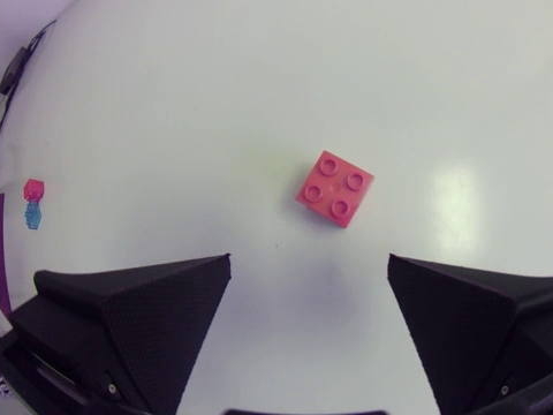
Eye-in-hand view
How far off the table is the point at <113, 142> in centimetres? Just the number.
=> 0.0
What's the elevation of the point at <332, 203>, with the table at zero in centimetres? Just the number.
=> 4.2
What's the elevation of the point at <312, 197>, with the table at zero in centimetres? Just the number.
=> 3.9
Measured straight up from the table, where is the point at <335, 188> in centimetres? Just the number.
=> 3.9
